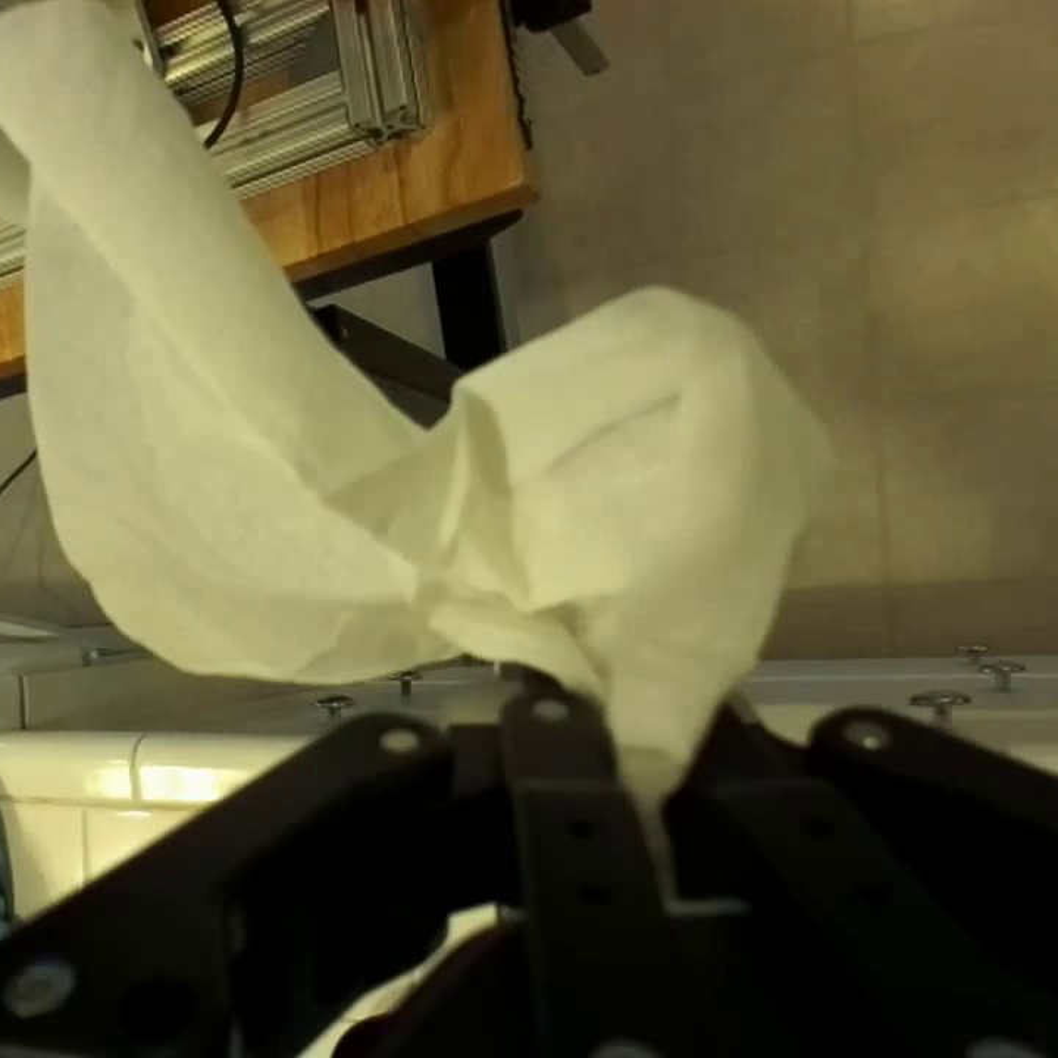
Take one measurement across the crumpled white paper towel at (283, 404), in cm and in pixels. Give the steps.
Actual span ≈ 11.5 cm
Edges: (23, 272), (761, 646)
Span in the image = √((761 − 23)² + (646 − 272)²) = 827 px
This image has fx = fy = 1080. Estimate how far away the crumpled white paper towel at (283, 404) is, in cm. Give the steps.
Depth = focal length × actual span ÷ span in the image = 1080 × 11.5 ÷ 827 = 15.0 cm
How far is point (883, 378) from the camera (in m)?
1.384
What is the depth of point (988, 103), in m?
1.316
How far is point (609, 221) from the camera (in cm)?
150.9
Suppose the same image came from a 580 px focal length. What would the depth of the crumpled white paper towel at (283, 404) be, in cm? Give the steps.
Depth = focal length × actual span ÷ span in the image = 580 × 11.5 ÷ 827 = 8.1 cm
